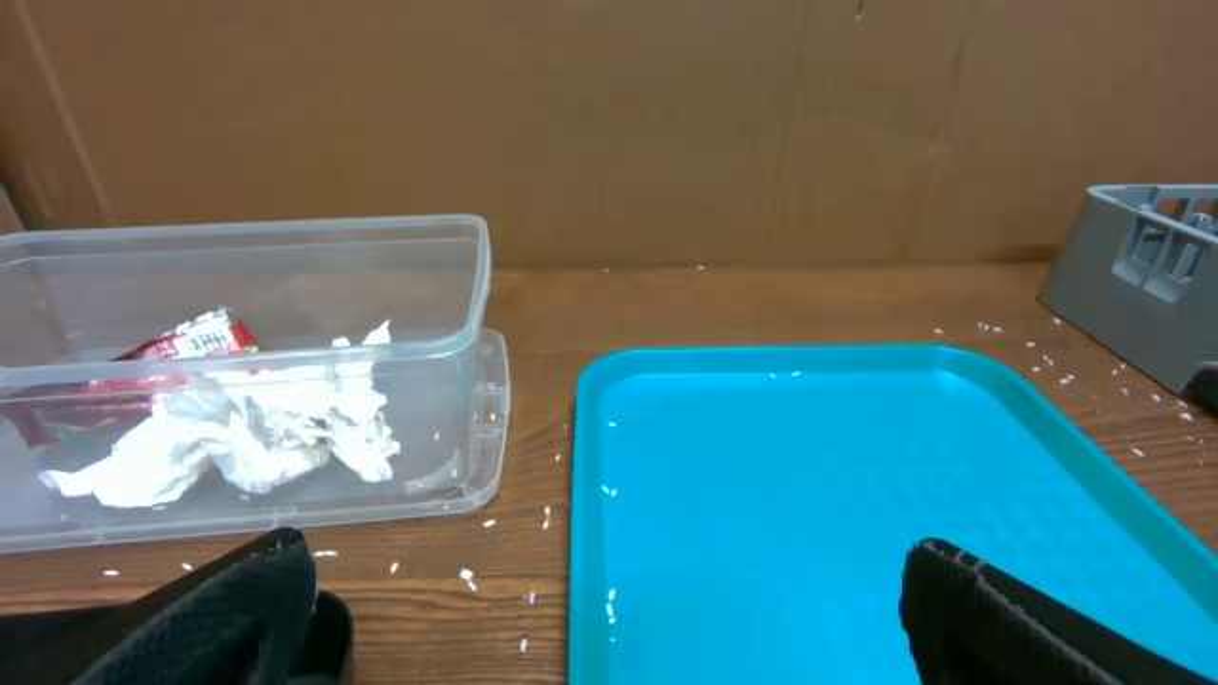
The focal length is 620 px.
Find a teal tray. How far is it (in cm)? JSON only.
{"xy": [781, 459], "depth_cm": 36.9}
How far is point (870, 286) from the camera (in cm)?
58.8
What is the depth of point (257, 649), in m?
0.082
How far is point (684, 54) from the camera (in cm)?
52.7
